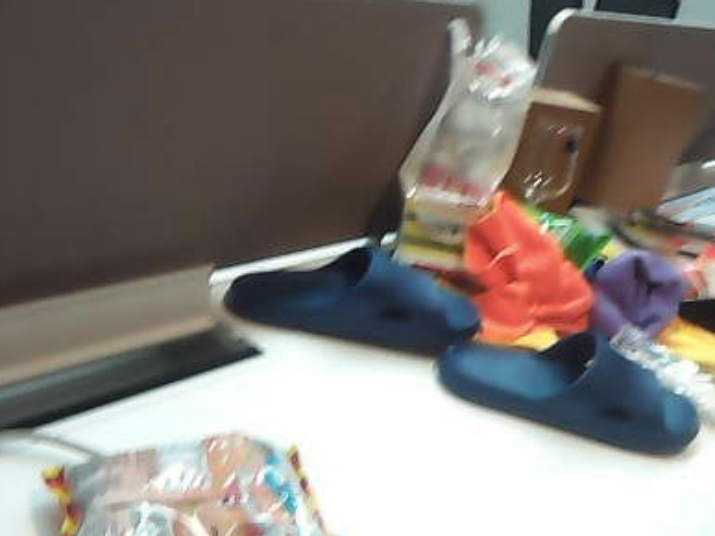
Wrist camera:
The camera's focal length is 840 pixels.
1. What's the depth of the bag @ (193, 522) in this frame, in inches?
21.5
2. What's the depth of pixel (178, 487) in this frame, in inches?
22.3
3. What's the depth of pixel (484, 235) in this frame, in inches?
39.6
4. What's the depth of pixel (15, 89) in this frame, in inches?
26.1
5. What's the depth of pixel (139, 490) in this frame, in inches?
21.9
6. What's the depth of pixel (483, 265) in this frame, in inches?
39.2
